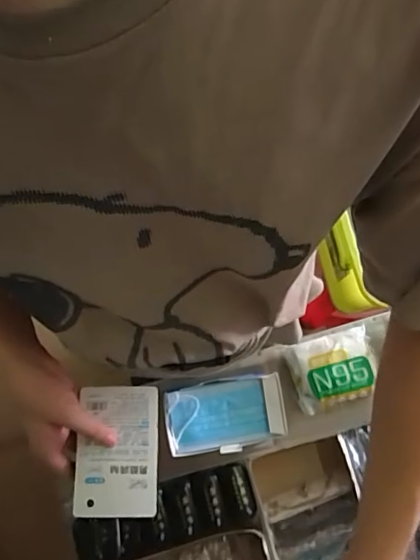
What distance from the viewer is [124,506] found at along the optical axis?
0.490m

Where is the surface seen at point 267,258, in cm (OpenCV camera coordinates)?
(4.0, -1.5, 34.8)

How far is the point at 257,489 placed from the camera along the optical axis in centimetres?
76.2

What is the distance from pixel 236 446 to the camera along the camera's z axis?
0.770m

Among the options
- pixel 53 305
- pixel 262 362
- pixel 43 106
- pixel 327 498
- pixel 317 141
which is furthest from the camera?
pixel 262 362

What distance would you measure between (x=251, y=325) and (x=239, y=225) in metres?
0.195

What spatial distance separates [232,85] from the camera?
23.2cm

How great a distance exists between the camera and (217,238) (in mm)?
329

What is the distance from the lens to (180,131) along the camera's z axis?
0.246 m

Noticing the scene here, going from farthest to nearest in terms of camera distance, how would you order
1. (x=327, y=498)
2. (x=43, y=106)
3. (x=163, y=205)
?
(x=327, y=498), (x=163, y=205), (x=43, y=106)

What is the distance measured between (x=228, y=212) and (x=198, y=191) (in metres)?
0.025

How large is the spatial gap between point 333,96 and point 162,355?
30.4 centimetres

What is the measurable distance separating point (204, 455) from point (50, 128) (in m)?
0.639

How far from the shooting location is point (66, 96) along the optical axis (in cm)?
22.7

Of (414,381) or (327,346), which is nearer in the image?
(414,381)

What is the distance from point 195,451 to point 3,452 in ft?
3.422

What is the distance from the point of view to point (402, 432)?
410 millimetres

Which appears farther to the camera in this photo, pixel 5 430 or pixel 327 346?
pixel 5 430

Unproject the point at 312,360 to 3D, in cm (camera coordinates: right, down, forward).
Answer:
(16.9, 13.5, 81.3)

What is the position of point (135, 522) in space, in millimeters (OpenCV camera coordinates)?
(-117, 381, 740)

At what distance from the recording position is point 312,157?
0.271m

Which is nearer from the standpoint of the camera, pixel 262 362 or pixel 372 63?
pixel 372 63

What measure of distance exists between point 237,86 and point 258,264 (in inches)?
5.92
